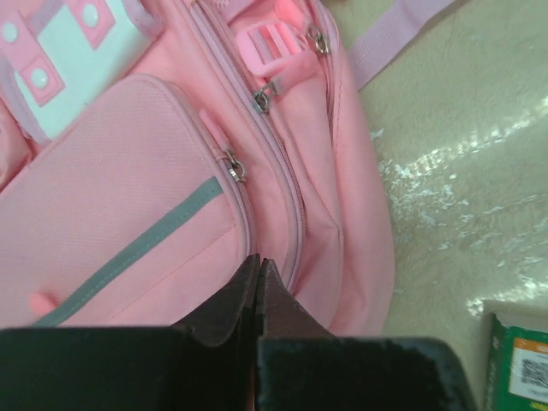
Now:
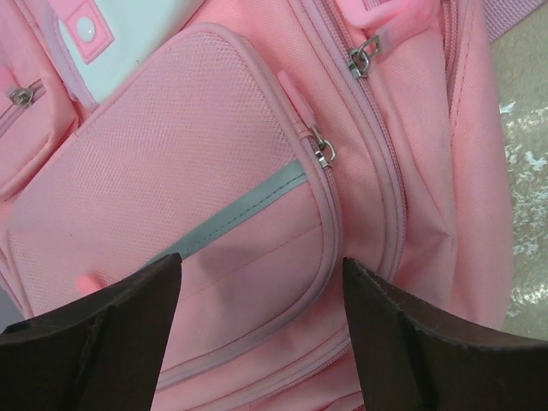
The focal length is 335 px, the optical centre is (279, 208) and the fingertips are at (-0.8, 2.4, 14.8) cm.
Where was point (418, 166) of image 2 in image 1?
[309, 177]
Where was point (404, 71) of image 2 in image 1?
[296, 107]
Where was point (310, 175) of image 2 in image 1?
[225, 188]
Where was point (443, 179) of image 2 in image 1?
[329, 185]
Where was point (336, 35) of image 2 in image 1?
[242, 82]
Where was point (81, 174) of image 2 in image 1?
[34, 201]
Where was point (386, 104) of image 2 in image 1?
[284, 132]
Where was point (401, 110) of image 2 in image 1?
[295, 137]
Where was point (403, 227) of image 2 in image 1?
[303, 225]
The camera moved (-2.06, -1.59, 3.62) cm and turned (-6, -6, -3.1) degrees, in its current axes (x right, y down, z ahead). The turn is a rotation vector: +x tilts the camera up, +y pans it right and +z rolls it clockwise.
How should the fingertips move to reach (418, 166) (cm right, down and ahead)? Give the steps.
In image 1: (309, 177)
Lens distortion: small
With the camera's turn undone = (309, 177) rotated by (6, 6, 3.1) degrees = (348, 143)
Disparity in x = 348 - 418 = -70 px
Pixels from centre = 348 - 279 = 69 px
Depth = (focal length · move right - pixels from centre · move ahead) / disparity = (335 · (-2.06) - 69 · 3.62) / (-70) = (-690.1 - 249.78) / (-70) = -939.88 / (-70) = 13.4 cm
Right of the camera = (x - centre x) · depth / focal length = (418 - 279) · 13.4 / 335 = 5.6 cm
Down from the camera = (y - centre y) · depth / focal length = (166 - 208) · 13.4 / 335 = -1.7 cm
Offset = (right, down, depth) - fingertips = (5.6, -1.7, 13.4) - (-0.8, 2.4, 14.8) = (6.4, -4.1, -1.4) cm
Between the fingers? no
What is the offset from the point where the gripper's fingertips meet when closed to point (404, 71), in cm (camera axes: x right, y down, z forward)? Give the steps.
In image 1: (296, 107)
Lens distortion: small
With the camera's turn undone = (296, 107) rotated by (6, 6, 3.1) degrees = (340, 68)
Disparity in x = 340 - 404 = -64 px
Pixels from centre = 340 - 279 = 61 px
Depth = (focal length · move right - pixels from centre · move ahead) / disparity = (335 · (-2.06) - 61 · 3.62) / (-64) = (-690.1 - 220.82) / (-64) = -910.92 / (-64) = 14.2 cm
Right of the camera = (x - centre x) · depth / focal length = (404 - 279) · 14.2 / 335 = 5.3 cm
Down from the camera = (y - centre y) · depth / focal length = (71 - 208) · 14.2 / 335 = -5.8 cm
Offset = (right, down, depth) - fingertips = (5.3, -5.8, 14.2) - (-0.8, 2.4, 14.8) = (6.1, -8.2, -0.6) cm
Between the fingers? no
